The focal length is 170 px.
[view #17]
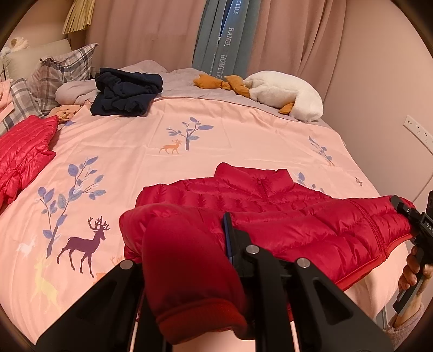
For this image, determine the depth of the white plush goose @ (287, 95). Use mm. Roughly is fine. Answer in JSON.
{"result_mm": 683}

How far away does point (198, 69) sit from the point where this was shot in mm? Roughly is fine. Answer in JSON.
{"result_mm": 1040}

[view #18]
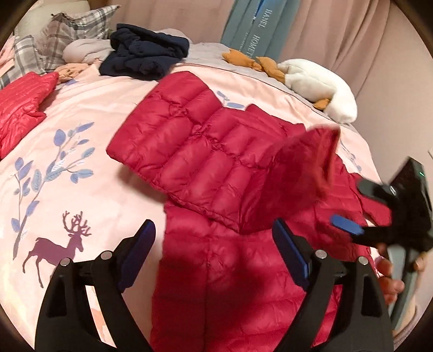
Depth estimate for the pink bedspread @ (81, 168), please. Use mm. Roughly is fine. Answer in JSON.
{"result_mm": 175}

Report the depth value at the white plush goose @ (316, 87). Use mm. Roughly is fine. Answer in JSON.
{"result_mm": 558}

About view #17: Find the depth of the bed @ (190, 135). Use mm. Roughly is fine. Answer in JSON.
{"result_mm": 489}

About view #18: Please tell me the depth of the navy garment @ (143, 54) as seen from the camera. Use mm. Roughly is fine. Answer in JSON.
{"result_mm": 374}

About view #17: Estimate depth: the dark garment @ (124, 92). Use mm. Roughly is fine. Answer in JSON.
{"result_mm": 463}

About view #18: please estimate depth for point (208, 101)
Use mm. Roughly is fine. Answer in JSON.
{"result_mm": 193}

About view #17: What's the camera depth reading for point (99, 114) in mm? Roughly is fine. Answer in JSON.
{"result_mm": 474}

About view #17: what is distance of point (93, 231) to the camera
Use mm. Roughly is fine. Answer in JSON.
{"result_mm": 206}

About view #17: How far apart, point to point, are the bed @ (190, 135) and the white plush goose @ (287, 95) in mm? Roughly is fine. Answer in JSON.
{"result_mm": 548}

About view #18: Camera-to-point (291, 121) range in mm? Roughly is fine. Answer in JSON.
{"result_mm": 502}

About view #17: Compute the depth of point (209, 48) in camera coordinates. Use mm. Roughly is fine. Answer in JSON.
{"result_mm": 928}

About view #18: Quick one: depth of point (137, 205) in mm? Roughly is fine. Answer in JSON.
{"result_mm": 177}

